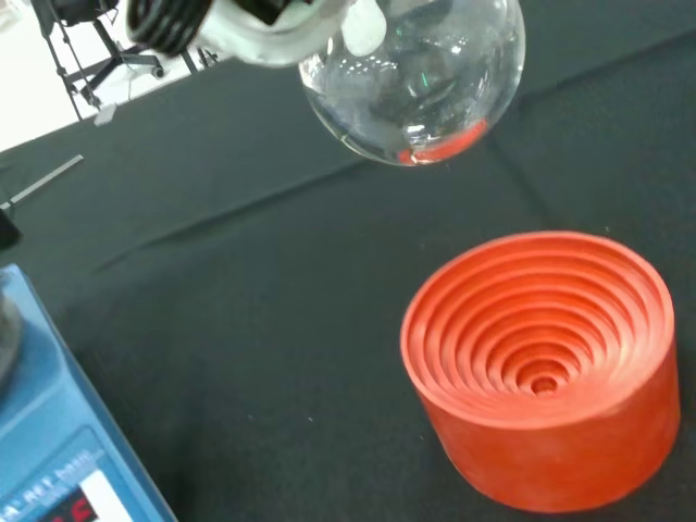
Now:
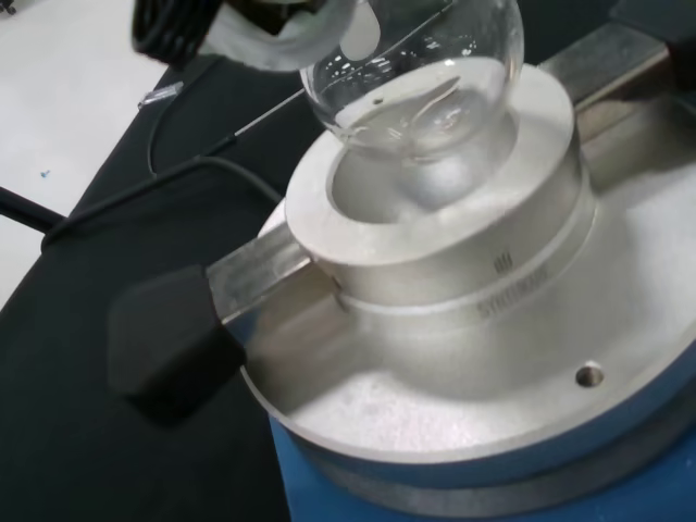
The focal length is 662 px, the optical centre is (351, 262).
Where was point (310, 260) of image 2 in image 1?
out of view
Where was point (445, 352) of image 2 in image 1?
out of view
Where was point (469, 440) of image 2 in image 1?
out of view
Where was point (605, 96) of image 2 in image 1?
out of view
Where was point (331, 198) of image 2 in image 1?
out of view
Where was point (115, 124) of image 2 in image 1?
out of view
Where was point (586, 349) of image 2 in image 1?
out of view
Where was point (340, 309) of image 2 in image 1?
out of view
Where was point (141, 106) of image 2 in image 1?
out of view
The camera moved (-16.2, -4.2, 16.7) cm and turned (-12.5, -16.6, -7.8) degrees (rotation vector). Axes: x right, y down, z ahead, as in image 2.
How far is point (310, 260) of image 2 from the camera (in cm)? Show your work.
Match in image 1: out of view, so can't triangulate
Estimated depth ≈ 17.0 cm
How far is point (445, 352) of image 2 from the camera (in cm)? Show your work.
Match in image 1: out of view, so can't triangulate
Estimated depth ≈ 15.9 cm
